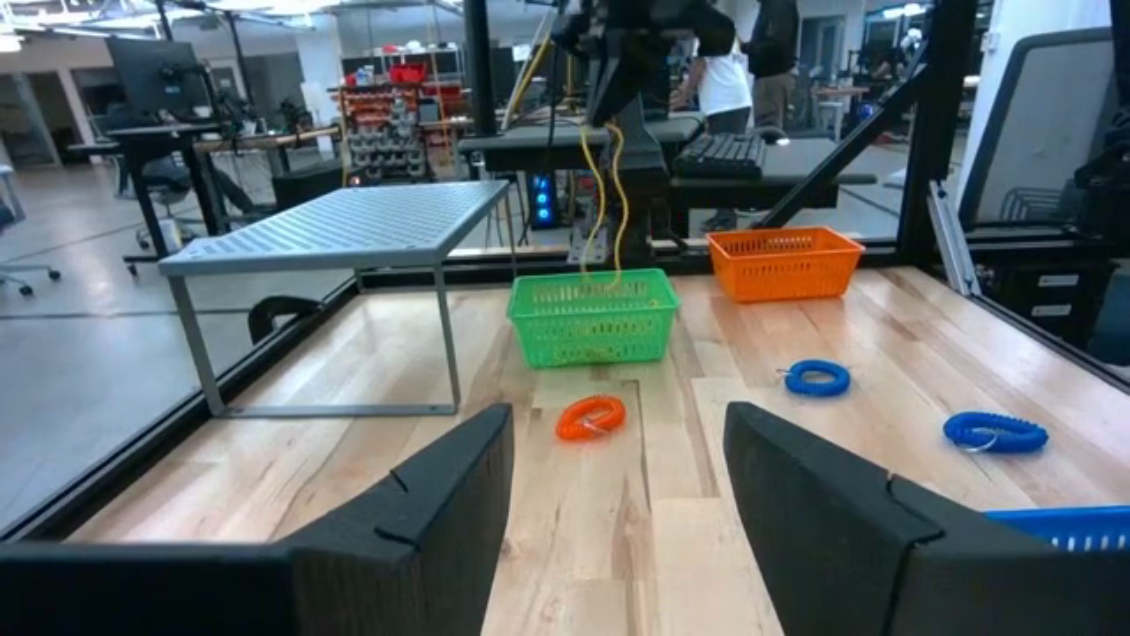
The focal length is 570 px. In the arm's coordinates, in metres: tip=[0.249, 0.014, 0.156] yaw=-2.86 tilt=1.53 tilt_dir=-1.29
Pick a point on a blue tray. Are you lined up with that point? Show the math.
Blue tray: pixel (1077, 529)
Going straight down, the gripper lands: below the picture
Gap right in the picture ≈ 0.192 m
Gap up in the picture ≈ 0.091 m
Picture right, in the arm's axes = (cos(yaw), sin(yaw)) = (cos(-2.86), sin(-2.86)) = (-0.961, -0.278)
Picture up, in the arm's axes = (-sin(yaw), cos(yaw)) = (0.278, -0.961)
Move = gap right * picture right + gap up * picture up = 0.192 * (-0.961, -0.278) + 0.091 * (0.278, -0.961) = (-0.159, -0.141) m
New position = tip + move = (0.249, 0.014) + (-0.159, -0.141) = (0.090, -0.127) m
Distance to move = sqrt((-0.159)^2 + (-0.141)^2) = 0.213 m
Lined up (within 0.02 m)? 0.213 >= 0.02, so no
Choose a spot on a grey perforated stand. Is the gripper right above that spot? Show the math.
Grey perforated stand: pixel (394, 227)
Going straight down, the gripper lands: below the picture
Gap right in the picture ≈ -0.161 m
Gap up in the picture ≈ 0.381 m
Picture right, in the arm's axes = (cos(yaw), sin(yaw)) = (cos(-2.86), sin(-2.86)) = (-0.961, -0.278)
Picture up, in the arm's axes = (-sin(yaw), cos(yaw)) = (0.278, -0.961)
Move = gap right * picture right + gap up * picture up = -0.161 * (-0.961, -0.278) + 0.381 * (0.278, -0.961) = (0.261, -0.321) m
New position = tip + move = (0.249, 0.014) + (0.261, -0.321) = (0.510, -0.307) m
Distance to move = sqrt(0.261^2 + (-0.321)^2) = 0.414 m
Lined up (within 0.02 m)? 0.414 >= 0.02, so no
